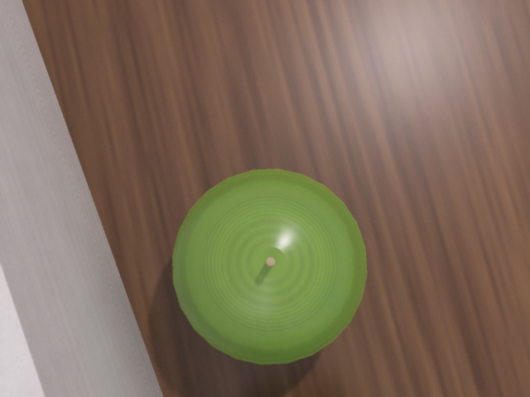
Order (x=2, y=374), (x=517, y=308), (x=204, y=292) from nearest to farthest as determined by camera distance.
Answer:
(x=2, y=374) → (x=204, y=292) → (x=517, y=308)

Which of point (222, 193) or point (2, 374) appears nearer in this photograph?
point (2, 374)

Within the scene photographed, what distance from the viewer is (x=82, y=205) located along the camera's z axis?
0.246 meters

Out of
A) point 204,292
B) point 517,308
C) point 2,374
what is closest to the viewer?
point 2,374

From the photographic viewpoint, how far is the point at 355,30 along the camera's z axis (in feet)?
0.913

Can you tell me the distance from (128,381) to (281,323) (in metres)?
0.056

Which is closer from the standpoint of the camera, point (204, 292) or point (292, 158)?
point (204, 292)

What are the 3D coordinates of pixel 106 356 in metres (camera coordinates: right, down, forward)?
(-0.049, 0.049, 0.201)

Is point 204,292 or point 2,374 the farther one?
point 204,292

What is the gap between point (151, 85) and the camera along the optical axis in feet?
0.902

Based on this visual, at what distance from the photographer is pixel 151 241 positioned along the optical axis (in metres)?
0.266

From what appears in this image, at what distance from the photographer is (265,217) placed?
0.206 metres

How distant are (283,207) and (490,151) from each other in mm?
111

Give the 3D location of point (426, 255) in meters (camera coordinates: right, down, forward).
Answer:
(0.066, 0.023, 0.266)

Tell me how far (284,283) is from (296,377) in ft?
0.242

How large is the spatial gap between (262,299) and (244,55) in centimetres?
12.0

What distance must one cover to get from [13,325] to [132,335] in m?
0.104

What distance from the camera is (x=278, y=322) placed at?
0.204 metres

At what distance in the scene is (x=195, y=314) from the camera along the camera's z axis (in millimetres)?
215

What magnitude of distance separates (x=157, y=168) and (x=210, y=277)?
0.261 ft

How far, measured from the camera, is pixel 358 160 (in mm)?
271

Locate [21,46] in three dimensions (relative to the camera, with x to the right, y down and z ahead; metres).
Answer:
(-0.092, -0.058, 0.246)

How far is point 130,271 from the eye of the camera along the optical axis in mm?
265
